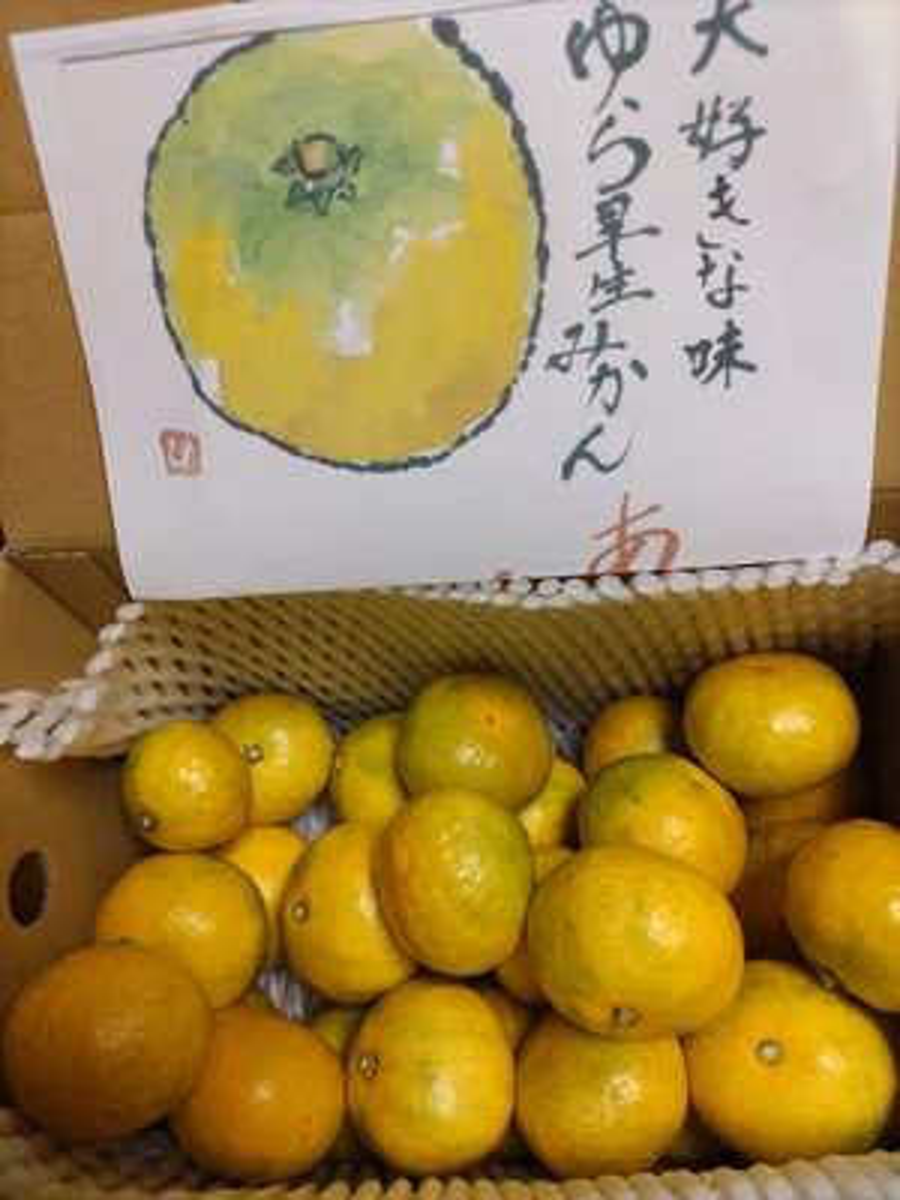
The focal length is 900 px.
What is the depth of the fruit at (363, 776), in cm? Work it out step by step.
Edge pixels: (379, 715), (379, 828)
Physical span: about 5.1 cm
Span in the image = 828 - 715 = 113 px
Distance = focal length * physical span / span in the image = 900 * 5.1 / 113 = 40.6 cm
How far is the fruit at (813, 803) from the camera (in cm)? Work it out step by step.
Edge pixels: (747, 827), (866, 784)
Physical span: about 5.6 cm
Span in the image = sqrt((866 - 747)^2 + (827 - 784)^2) = 127 px
Distance = focal length * physical span / span in the image = 900 * 5.6 / 127 = 39.7 cm
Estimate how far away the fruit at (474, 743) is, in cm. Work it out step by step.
Edge pixels: (396, 750), (552, 750)
Physical span: about 6.4 cm
Span in the image = 552 - 396 = 156 px
Distance = focal length * physical span / span in the image = 900 * 6.4 / 156 = 36.9 cm
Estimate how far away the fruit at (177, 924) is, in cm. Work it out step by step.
Edge pixels: (118, 880), (264, 963)
Physical span: about 6.6 cm
Span in the image = sqrt((264 - 118)^2 + (963 - 880)^2) = 168 px
Distance = focal length * physical span / span in the image = 900 * 6.6 / 168 = 35.4 cm
